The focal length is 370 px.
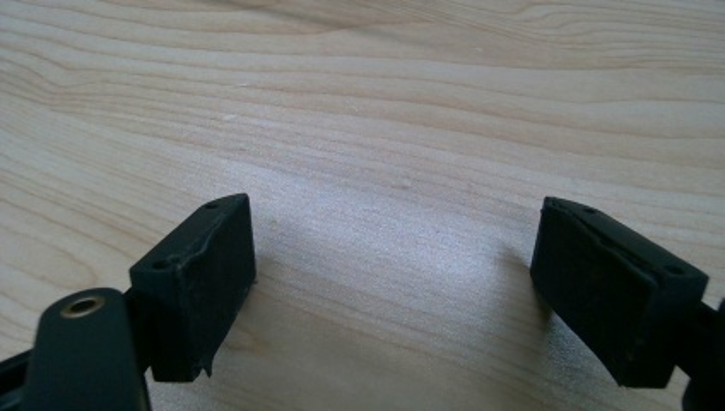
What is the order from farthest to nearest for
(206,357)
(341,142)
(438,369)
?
1. (341,142)
2. (438,369)
3. (206,357)

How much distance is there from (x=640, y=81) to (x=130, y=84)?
0.186 m

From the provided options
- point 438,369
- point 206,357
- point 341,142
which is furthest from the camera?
point 341,142

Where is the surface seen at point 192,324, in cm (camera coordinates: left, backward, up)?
(2.8, -6.2, -2.0)

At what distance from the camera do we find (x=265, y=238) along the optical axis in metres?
0.107

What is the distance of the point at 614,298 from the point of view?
66 millimetres

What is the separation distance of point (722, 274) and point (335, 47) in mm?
141

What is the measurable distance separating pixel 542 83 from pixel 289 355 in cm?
12.4

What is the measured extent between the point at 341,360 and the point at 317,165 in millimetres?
58

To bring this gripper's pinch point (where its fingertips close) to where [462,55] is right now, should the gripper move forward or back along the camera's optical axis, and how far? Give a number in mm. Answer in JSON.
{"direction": "forward", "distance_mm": 29}

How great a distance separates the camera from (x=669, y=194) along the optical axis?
0.372 feet

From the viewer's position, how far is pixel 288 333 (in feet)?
0.311

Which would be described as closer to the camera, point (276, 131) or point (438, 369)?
point (438, 369)

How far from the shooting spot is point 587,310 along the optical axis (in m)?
0.073

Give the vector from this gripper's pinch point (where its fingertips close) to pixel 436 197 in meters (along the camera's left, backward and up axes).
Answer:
(-0.014, 0.000, 0.009)

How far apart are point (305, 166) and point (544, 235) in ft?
0.233

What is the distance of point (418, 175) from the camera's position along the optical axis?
116 millimetres

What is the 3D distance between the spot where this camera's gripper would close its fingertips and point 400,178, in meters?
0.015

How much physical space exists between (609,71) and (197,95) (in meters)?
0.151

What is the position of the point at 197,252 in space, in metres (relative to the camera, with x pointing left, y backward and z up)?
(0.028, -0.063, -0.008)

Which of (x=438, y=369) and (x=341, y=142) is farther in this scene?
(x=341, y=142)

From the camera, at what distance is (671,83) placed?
13.5 cm

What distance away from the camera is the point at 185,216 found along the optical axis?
0.109 m

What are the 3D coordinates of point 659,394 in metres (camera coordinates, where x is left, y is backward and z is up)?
(-0.064, -0.079, -0.040)

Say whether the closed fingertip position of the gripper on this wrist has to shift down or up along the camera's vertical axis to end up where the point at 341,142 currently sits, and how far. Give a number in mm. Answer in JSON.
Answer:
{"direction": "up", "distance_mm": 27}

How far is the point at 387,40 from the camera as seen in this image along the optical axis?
14.5 cm

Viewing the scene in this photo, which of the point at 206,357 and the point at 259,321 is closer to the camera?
the point at 206,357
